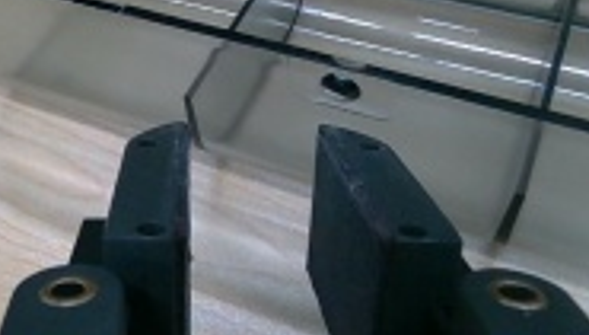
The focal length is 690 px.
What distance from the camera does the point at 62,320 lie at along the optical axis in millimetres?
63

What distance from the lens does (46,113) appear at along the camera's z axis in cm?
16.1

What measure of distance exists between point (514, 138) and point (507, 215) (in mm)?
18

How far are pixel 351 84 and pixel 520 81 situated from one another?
7.0 centimetres

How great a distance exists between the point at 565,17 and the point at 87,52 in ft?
0.33

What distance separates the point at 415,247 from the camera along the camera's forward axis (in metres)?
0.07

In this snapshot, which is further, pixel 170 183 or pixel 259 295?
pixel 259 295

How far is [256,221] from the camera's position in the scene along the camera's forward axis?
0.468 ft

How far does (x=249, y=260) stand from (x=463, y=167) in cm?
4.5

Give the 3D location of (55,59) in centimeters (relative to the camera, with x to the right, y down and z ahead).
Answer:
(-4.9, -2.2, 13.7)

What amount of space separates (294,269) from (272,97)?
0.117 ft

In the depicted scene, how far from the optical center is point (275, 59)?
10.8 centimetres

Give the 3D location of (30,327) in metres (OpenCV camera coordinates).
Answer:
(-0.025, 0.015, 0.062)

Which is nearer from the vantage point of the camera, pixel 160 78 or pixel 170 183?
pixel 170 183

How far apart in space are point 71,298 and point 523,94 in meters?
0.12

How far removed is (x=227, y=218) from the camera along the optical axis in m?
0.14

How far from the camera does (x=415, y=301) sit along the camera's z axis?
0.08m

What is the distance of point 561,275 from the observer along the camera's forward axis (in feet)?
0.44

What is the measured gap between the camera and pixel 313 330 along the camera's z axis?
5.08 inches

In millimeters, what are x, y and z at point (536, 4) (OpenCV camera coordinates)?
(57, -39, 176)
